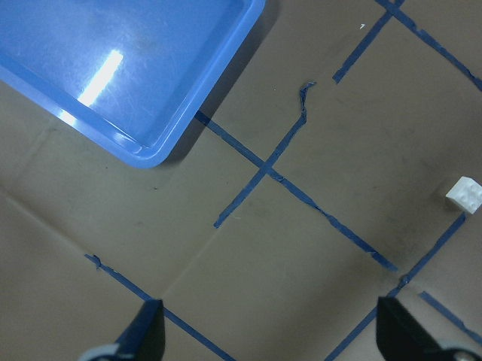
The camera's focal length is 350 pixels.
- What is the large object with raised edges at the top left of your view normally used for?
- Holding or carrying items
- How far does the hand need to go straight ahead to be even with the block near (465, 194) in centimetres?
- 26.1cm
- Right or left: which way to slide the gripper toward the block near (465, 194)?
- Right
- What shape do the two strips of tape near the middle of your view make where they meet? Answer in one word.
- Cross
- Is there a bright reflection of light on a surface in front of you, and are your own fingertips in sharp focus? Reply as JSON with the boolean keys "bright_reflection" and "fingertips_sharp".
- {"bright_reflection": true, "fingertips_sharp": false}
